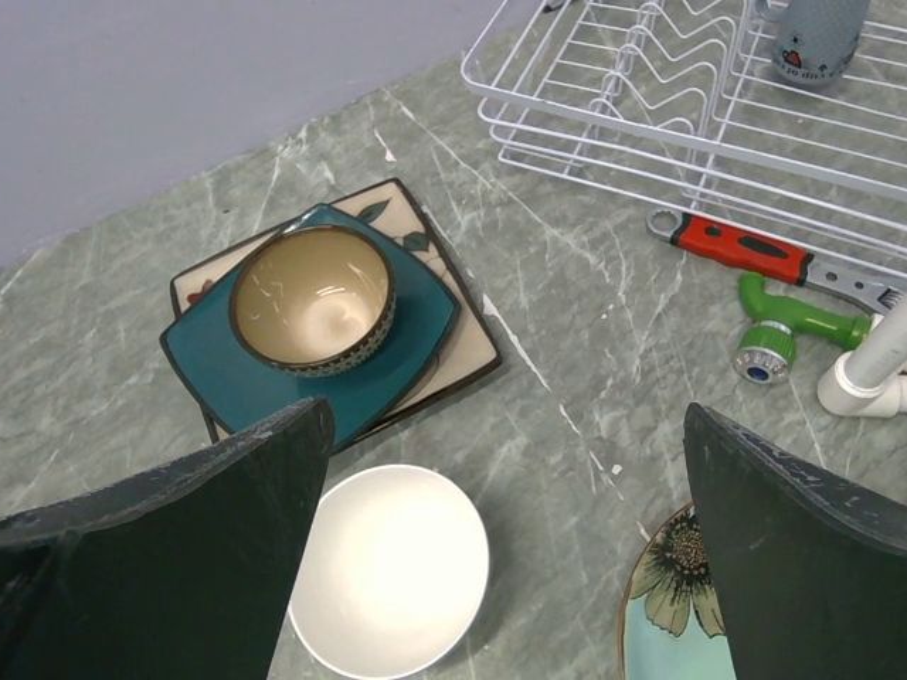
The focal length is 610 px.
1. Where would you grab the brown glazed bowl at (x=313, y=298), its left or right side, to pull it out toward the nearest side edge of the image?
Left.
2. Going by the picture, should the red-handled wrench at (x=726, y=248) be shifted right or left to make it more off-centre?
Right.
